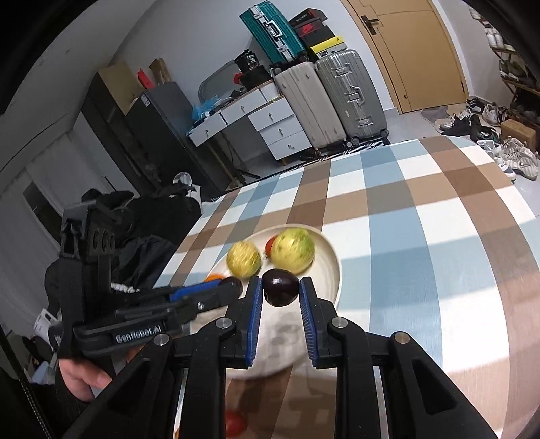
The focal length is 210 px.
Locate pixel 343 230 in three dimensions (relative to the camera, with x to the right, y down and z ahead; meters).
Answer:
(0.087, -0.004, 0.272)

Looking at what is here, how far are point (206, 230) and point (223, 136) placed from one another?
2.18 metres

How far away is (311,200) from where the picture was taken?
36.4 cm

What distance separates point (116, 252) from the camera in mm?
615

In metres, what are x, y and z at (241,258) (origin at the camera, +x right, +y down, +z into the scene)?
(-0.050, 0.033, 0.267)

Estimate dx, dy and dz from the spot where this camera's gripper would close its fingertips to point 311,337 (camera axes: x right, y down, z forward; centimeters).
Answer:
(1.2, 0.6, -5.2)

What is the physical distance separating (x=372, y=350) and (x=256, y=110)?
196.0cm

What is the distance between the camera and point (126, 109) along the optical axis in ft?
5.65

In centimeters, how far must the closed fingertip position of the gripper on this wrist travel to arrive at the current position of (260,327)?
12.0

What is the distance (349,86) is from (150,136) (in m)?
2.17

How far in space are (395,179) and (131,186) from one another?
11.256 ft

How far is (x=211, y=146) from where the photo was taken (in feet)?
7.25

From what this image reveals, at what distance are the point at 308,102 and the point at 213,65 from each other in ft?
4.56

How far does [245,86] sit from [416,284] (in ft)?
6.78

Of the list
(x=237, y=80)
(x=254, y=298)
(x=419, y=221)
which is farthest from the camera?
(x=237, y=80)

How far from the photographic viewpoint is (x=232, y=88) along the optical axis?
184.0 centimetres

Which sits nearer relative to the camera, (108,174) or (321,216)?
(321,216)

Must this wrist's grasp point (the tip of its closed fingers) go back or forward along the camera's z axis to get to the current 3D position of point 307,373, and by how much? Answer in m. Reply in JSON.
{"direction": "forward", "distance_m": 0.030}

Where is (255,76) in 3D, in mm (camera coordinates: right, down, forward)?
(-211, -1386, 1437)

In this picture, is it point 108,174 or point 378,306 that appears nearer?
point 378,306

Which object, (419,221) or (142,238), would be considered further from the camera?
(142,238)

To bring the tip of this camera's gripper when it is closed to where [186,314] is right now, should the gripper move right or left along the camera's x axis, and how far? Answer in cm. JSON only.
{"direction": "left", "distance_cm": 7.7}

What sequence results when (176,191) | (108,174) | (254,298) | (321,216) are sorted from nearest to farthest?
(254,298)
(321,216)
(176,191)
(108,174)

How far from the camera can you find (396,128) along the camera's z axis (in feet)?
5.14

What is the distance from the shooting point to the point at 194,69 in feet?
5.86

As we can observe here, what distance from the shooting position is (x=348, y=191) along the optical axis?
12.96 inches

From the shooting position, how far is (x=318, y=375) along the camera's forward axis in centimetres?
15.4
